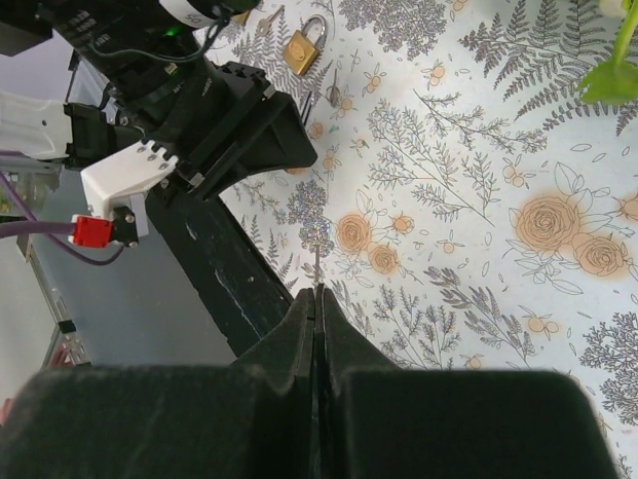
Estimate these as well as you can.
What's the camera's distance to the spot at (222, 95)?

around 26.7 cm

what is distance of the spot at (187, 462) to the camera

around 3.0 cm

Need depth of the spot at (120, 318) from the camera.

around 71.0 cm

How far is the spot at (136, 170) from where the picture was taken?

around 27.0 cm

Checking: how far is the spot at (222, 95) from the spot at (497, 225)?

around 22.9 cm

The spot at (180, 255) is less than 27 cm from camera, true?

no

